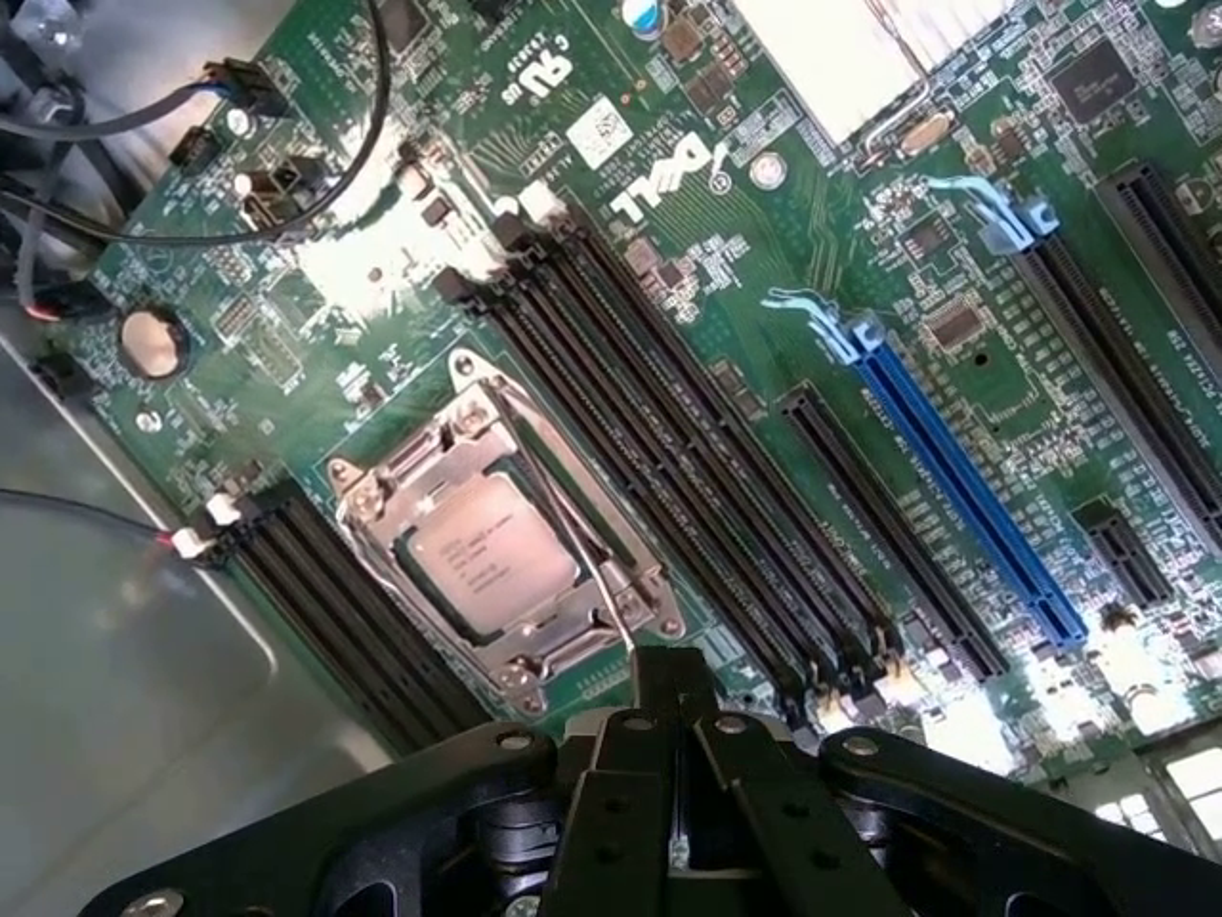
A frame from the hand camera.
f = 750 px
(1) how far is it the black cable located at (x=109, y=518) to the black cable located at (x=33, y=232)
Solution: 88 mm
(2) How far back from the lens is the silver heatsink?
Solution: 160 mm
